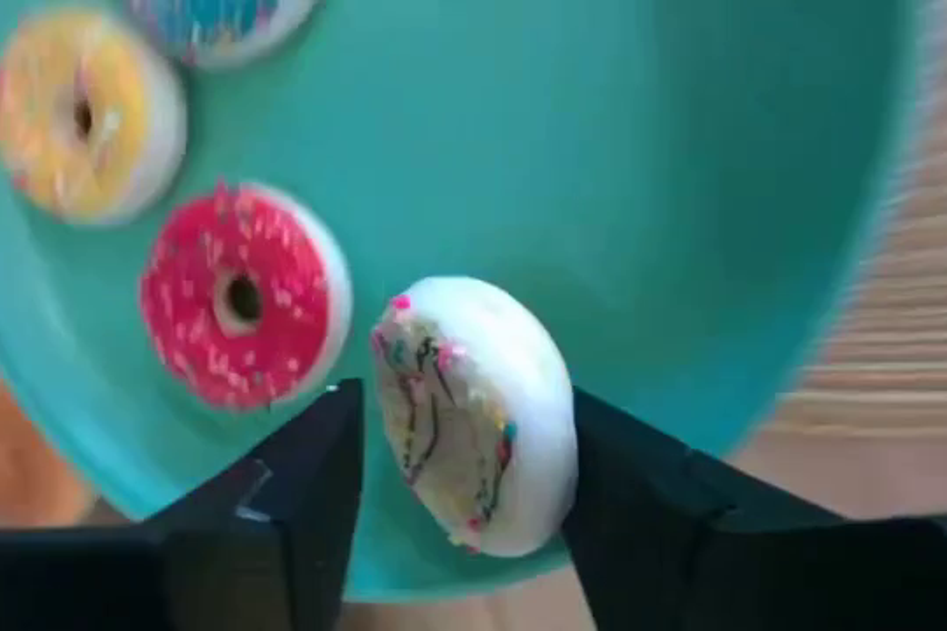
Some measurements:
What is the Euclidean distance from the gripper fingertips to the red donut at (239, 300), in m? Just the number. 0.06
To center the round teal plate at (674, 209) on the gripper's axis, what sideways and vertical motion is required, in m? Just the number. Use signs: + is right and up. 0.04, 0.04
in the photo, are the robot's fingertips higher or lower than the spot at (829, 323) Lower
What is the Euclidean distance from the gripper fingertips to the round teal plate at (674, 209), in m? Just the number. 0.05
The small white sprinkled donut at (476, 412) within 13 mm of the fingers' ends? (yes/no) No
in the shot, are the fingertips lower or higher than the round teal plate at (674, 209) Lower
